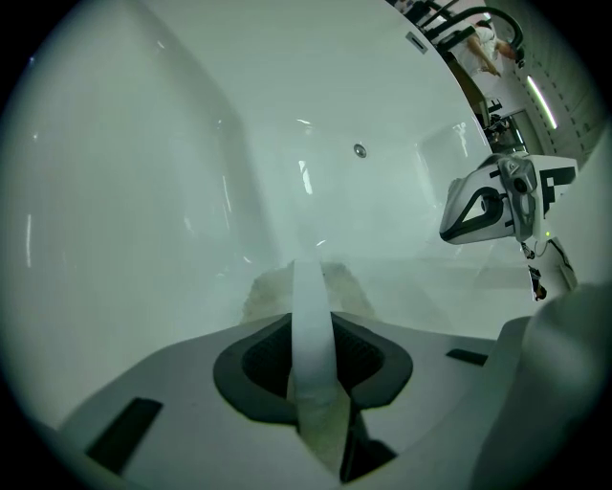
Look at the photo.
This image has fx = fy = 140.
Query: What's the camera depth reading for point (x=230, y=141)?
a) 30.7 cm b) 49.0 cm c) 125.3 cm d) 78.4 cm
Result: a
Query: Point (x=426, y=227) closer than point (x=297, y=236)?
a) Yes b) No
Result: b
Query: Tell me how far into the scene point (x=328, y=111) sits, measured from the camera.
a) 68.5 cm b) 38.8 cm
Result: b
Query: Please estimate how far point (x=294, y=233) lies from point (x=328, y=111).
a) 74.5 cm b) 25.7 cm c) 126.7 cm d) 43.8 cm
Result: d
Query: Looking at this photo, what's the depth of point (x=294, y=233)?
a) 19.7 cm b) 38.4 cm c) 146.2 cm d) 74.9 cm
Result: b
Query: What's the camera depth reading for point (x=279, y=112)?
a) 18.6 cm b) 5.3 cm c) 34.7 cm d) 9.9 cm
Result: c
Query: I'd like the distance from the camera to point (x=274, y=196).
a) 24.1 cm b) 15.8 cm c) 36.7 cm d) 56.0 cm
Result: c
